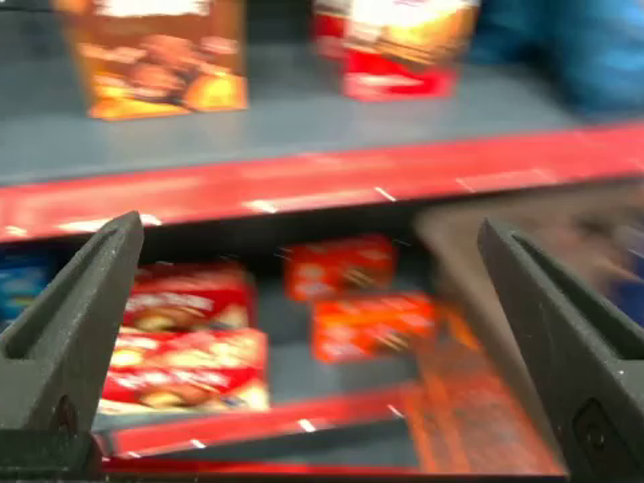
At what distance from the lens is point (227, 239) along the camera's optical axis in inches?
27.62

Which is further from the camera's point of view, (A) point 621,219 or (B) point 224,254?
(B) point 224,254

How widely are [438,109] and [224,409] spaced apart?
1.525 ft

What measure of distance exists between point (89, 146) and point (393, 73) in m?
0.296

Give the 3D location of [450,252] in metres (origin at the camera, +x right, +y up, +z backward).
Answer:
(0.118, -0.011, -0.421)

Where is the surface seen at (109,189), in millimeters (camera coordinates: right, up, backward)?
(-164, 40, -325)

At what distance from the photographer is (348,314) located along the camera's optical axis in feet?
2.135

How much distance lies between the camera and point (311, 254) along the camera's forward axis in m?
0.662

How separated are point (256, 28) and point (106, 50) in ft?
0.791

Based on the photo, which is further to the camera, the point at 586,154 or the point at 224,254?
the point at 224,254

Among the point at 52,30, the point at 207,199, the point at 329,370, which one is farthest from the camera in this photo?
the point at 329,370

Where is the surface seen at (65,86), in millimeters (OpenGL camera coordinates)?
(-271, 164, -440)

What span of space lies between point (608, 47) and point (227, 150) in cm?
35.6

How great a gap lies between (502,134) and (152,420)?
0.546 metres

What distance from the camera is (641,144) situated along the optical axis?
1.416ft

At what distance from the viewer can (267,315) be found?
27.83 inches

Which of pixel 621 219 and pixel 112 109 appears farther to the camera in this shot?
pixel 621 219

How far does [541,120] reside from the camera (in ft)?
1.400

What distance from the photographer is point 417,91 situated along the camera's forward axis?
0.465 meters

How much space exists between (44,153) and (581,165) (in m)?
0.479

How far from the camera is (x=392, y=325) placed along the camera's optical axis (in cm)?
65.9

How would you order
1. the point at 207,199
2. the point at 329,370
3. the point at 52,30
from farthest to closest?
the point at 329,370
the point at 52,30
the point at 207,199

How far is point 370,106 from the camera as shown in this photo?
43.1 centimetres
